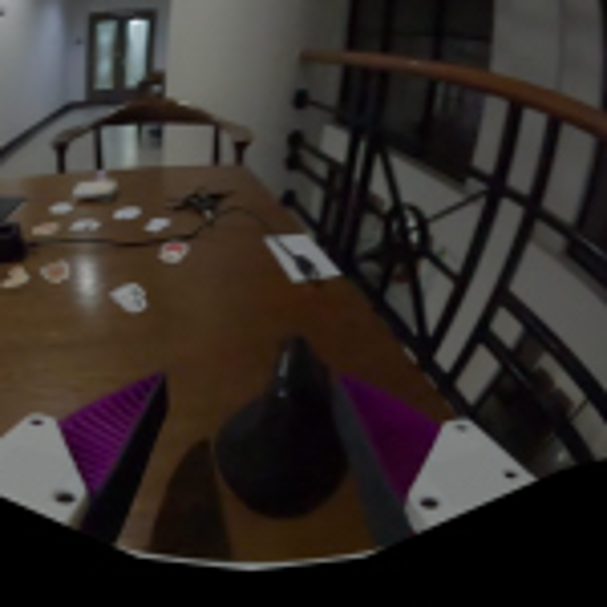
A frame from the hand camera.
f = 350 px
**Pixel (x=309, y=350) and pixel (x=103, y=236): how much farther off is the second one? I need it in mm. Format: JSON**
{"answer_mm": 172}

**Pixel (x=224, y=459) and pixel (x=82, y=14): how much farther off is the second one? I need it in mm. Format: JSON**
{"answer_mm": 3608}

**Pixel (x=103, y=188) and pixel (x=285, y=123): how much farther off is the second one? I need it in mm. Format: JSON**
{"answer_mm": 931}

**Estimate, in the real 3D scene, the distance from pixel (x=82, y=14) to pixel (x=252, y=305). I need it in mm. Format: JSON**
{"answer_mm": 7304}

